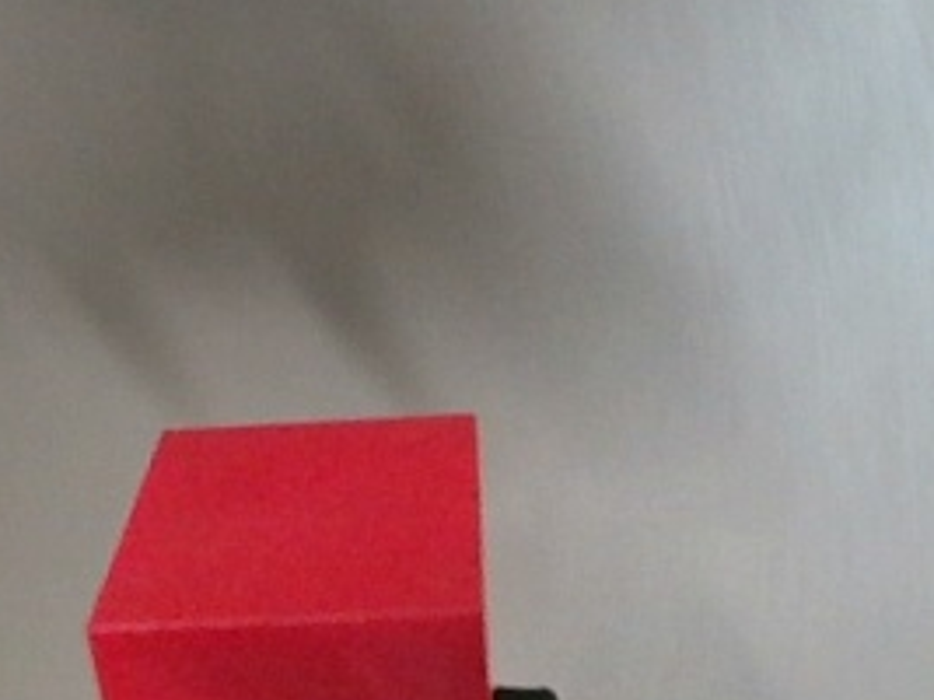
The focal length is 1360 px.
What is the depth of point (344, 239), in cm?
23.0
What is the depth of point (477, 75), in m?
0.22
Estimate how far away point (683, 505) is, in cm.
23.4
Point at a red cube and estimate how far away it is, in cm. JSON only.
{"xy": [288, 628], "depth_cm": 11.5}
